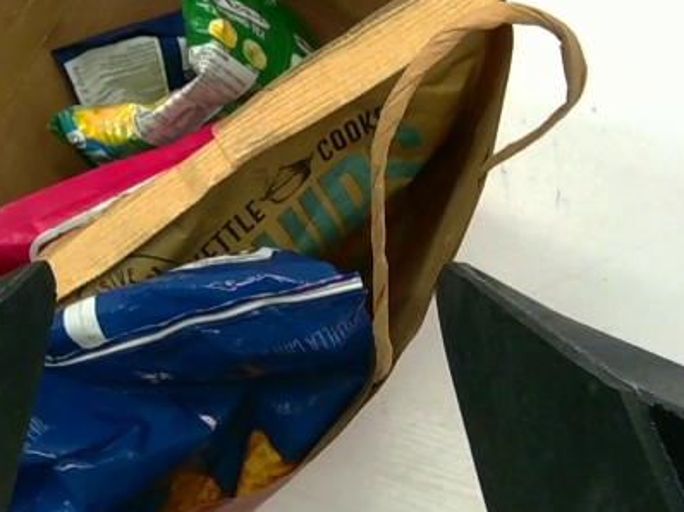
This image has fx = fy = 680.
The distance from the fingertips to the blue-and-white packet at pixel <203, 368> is 0.07 m.
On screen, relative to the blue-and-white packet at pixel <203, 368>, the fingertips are higher.
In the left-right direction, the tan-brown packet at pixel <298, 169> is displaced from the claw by 0.02 m to the right.
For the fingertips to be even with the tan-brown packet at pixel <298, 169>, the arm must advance 0.09 m.
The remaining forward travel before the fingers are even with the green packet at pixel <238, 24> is 0.19 m.
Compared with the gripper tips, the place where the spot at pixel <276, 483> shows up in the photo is lower.
